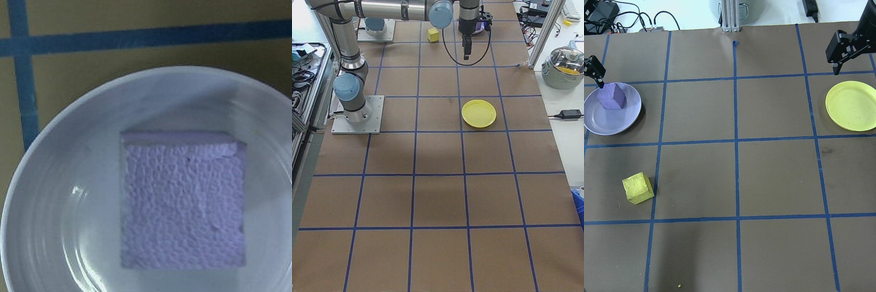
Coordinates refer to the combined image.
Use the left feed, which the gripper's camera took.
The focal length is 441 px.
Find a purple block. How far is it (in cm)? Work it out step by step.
Pixel: (184, 201)
Opposite edges: (119, 199), (244, 199)
Size in pixels = 244 - 119 = 125 px
Physical size ≈ 5.7 cm
Distance from the camera = focal length · physical size / size in pixels = 441 · 5.7 / 125 = 20.1 cm
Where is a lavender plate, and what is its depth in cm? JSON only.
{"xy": [50, 279], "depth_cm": 26.7}
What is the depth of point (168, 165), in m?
0.197
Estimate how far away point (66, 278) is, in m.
0.271
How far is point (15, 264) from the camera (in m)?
0.253
